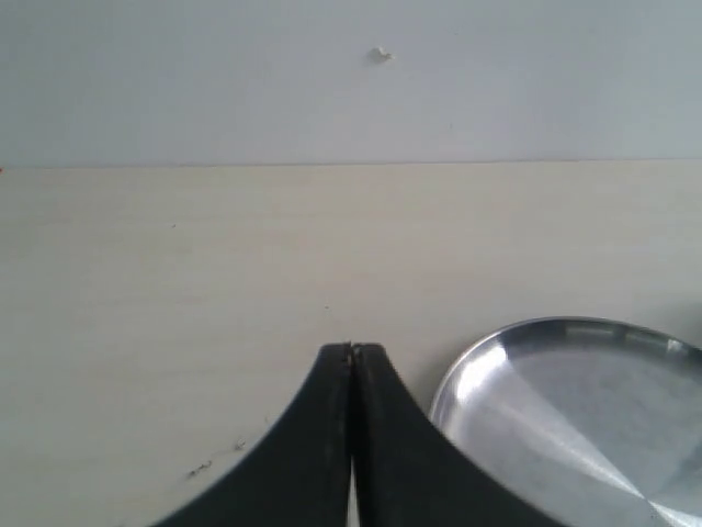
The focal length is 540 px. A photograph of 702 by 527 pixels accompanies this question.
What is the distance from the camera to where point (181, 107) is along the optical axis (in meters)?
0.543

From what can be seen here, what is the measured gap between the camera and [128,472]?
0.308 m

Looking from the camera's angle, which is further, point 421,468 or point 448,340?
point 448,340

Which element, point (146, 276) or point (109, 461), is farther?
point (146, 276)

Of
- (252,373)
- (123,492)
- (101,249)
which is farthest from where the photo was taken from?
(101,249)

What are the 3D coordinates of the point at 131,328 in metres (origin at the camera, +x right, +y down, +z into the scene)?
(-0.158, 0.065, 0.394)

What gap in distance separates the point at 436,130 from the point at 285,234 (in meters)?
0.218

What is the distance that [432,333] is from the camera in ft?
1.337

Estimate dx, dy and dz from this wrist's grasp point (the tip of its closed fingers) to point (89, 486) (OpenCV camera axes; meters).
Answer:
(-0.144, 0.104, 0.180)

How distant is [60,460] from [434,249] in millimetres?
324

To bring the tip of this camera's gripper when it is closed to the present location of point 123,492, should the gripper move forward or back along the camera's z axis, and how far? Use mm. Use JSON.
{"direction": "forward", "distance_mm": 179}

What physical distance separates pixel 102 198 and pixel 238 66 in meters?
0.183

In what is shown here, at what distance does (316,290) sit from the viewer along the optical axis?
438 millimetres

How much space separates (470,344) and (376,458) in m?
0.341

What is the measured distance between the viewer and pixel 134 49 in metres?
0.503

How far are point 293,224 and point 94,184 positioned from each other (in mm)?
209

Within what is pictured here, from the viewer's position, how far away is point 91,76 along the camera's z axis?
1.682ft

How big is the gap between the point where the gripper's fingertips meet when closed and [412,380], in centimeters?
26.3

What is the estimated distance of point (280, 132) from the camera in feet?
1.885

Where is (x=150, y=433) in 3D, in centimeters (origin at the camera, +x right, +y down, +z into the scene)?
(-11.9, 11.7, 32.8)

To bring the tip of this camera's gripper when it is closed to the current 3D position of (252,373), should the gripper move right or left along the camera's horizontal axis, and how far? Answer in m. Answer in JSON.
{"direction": "left", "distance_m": 0.067}

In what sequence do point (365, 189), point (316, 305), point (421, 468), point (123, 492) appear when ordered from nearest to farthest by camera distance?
point (421, 468) < point (123, 492) < point (316, 305) < point (365, 189)

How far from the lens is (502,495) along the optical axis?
6.5cm

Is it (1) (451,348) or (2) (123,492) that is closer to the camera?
(2) (123,492)

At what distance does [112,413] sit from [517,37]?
0.487 metres

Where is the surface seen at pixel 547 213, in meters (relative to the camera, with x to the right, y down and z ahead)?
(0.202, -0.026, 0.552)

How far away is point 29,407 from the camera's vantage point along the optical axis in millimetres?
338
